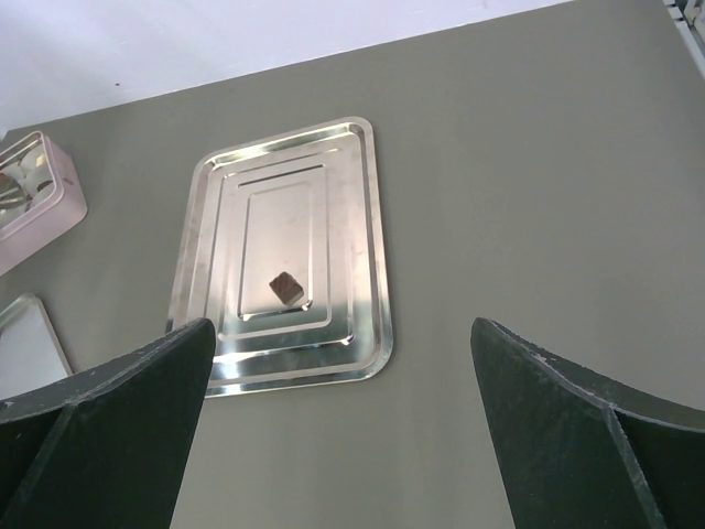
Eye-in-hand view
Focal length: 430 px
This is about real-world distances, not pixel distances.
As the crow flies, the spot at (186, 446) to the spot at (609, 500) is 10.6 centimeters.
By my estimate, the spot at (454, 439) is 36.4 centimeters from the camera.
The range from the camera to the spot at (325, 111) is 60.4 centimeters.
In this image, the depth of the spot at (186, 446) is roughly 12.4 centimeters.
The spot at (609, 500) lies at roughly 7.1 centimeters from the camera.
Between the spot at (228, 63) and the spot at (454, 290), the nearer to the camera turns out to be the spot at (454, 290).
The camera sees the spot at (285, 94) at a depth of 64.6 centimeters.
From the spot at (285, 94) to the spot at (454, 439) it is 52.9 centimeters.
